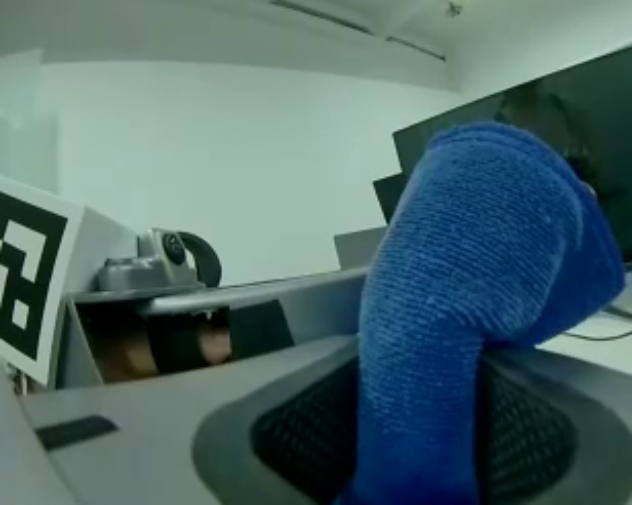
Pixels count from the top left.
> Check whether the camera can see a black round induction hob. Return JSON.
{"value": false}
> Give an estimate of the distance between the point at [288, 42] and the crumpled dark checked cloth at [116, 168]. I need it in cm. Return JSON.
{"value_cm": null}
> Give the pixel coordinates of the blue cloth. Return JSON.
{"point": [460, 319]}
